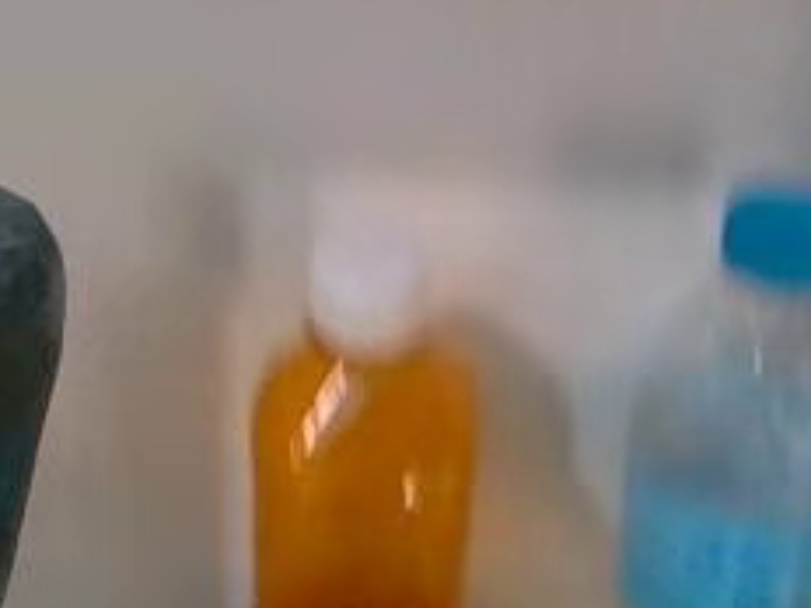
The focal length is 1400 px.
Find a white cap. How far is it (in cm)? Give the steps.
Location: (368, 274)
Endpoints: (367, 228), (367, 354)
Size in pixels = 354 - 228 = 126 px
True size ≈ 3.0 cm
Depth = focal length · true size / size in pixels = 1400 · 3.0 / 126 = 33.3 cm
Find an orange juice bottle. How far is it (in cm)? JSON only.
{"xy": [368, 431], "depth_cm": 33.7}
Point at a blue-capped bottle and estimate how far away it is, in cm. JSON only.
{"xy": [749, 424], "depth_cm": 33.0}
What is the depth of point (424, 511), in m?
0.34
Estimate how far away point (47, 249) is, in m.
0.09
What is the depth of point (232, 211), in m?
0.36
